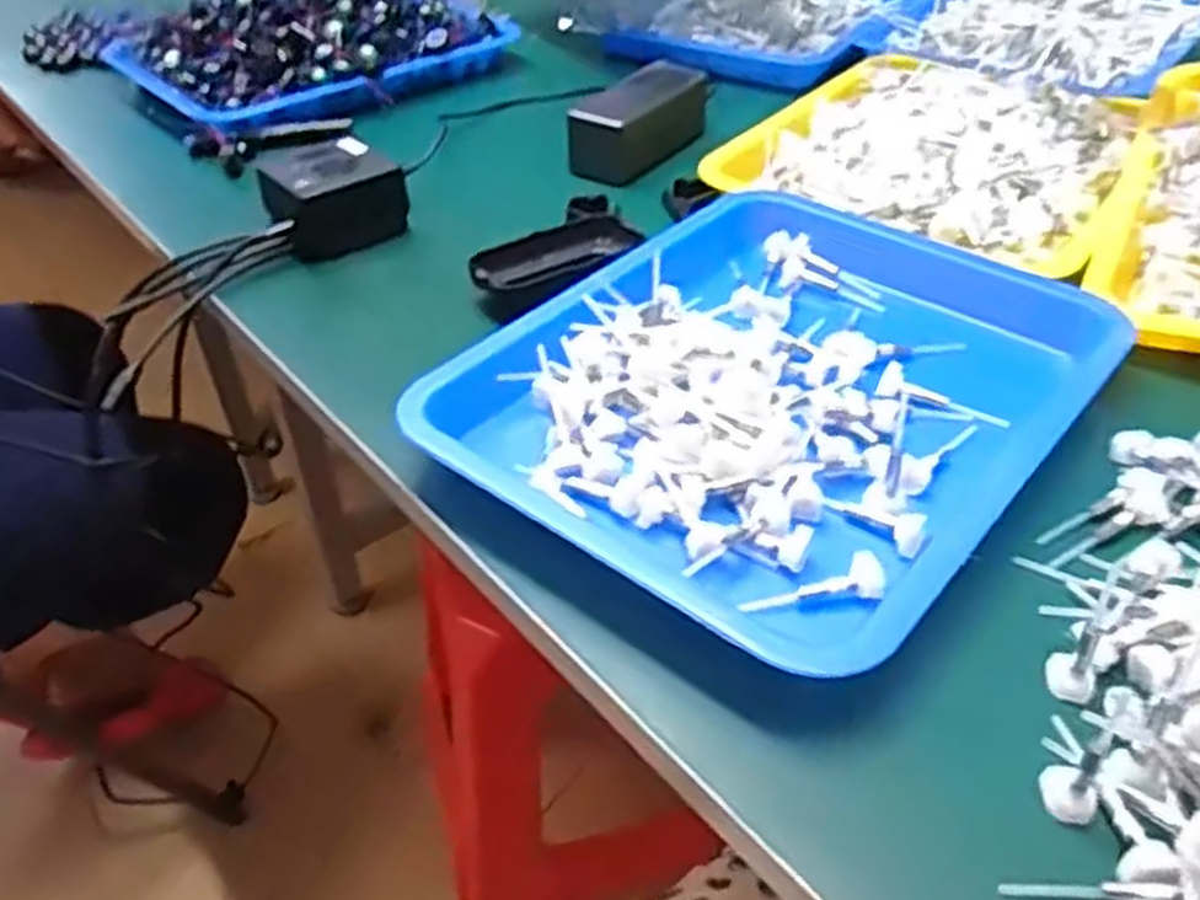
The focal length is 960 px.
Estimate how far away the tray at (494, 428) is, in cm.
50.4
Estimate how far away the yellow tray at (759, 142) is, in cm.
69.5
